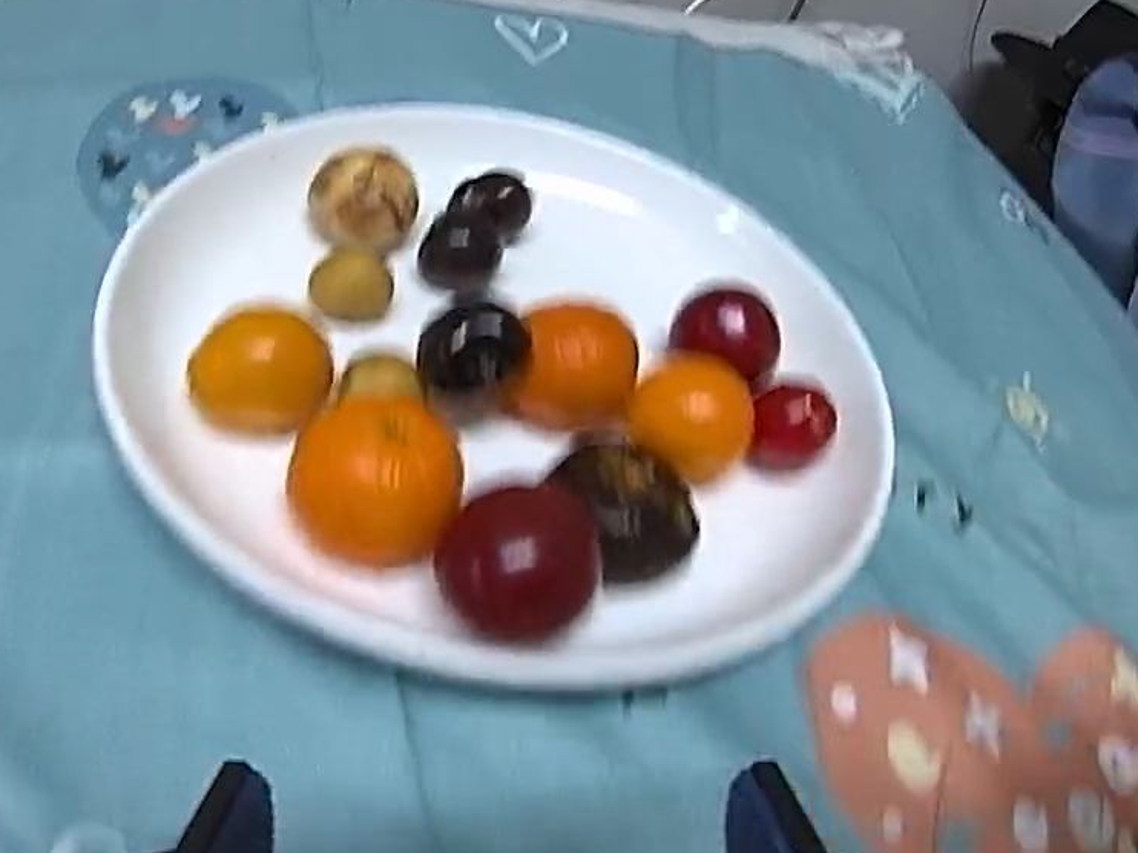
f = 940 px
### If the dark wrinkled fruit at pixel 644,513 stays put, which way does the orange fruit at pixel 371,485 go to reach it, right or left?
Right.

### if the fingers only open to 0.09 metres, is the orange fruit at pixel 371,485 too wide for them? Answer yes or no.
No.

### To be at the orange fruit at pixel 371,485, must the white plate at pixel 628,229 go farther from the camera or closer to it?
Closer.

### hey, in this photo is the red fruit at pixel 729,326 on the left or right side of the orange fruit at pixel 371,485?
Right.

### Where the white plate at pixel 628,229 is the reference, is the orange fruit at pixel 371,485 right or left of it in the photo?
Left.

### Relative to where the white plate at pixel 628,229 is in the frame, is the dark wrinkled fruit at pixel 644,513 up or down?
Down.

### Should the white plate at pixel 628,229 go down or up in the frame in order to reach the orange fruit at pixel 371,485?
Down.

